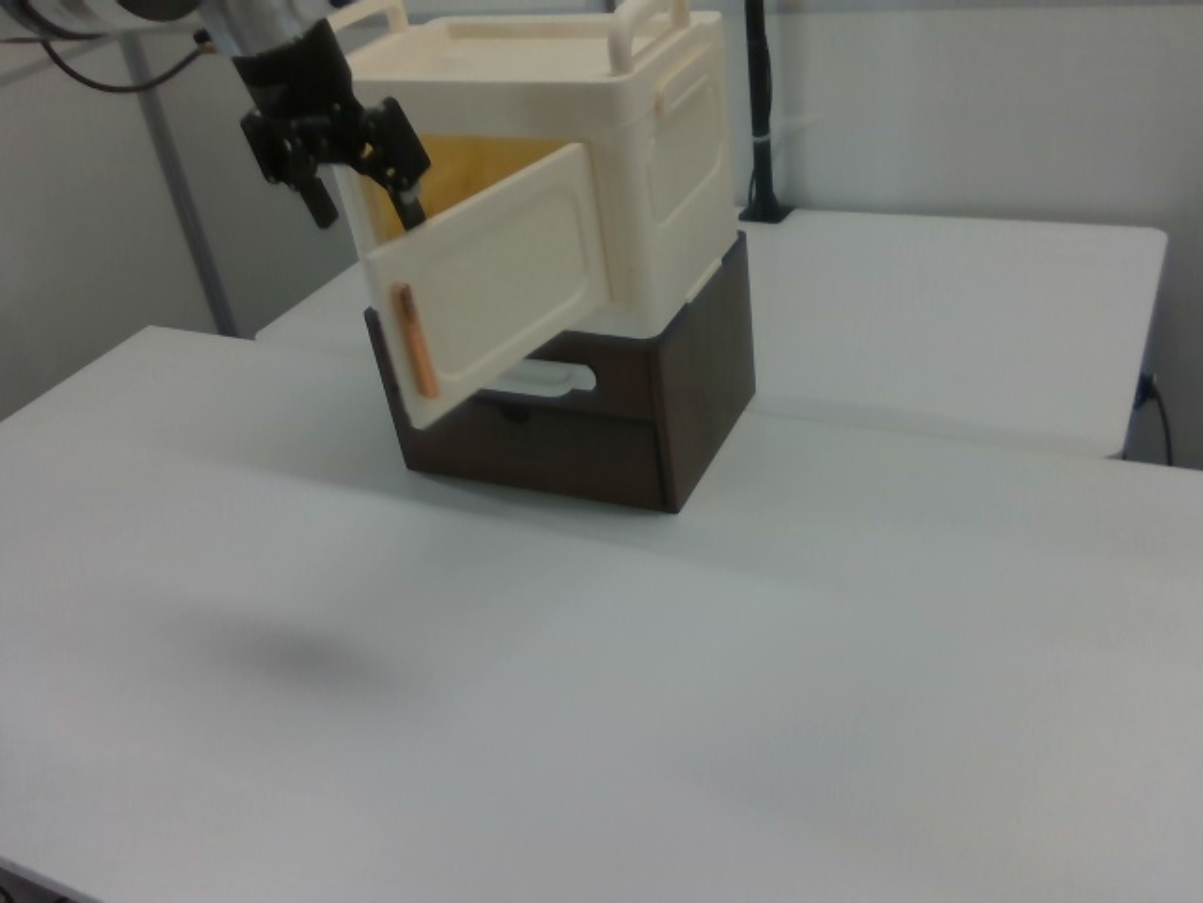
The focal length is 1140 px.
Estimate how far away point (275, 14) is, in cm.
77.4
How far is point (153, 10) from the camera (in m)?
0.687
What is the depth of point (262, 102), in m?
0.827
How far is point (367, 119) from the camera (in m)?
0.832
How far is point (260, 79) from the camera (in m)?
0.810
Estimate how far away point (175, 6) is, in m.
0.695
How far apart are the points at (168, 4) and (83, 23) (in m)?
0.060
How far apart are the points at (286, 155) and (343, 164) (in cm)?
7.7
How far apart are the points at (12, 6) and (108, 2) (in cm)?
8.0
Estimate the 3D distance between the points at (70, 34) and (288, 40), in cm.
14.1
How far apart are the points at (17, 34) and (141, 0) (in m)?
0.113
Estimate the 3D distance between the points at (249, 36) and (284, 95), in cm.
4.9
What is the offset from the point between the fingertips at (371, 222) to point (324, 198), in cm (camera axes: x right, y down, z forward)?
-4.1, -2.2, 1.0
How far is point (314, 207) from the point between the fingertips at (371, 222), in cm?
4.8
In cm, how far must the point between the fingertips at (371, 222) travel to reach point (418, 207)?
5.6
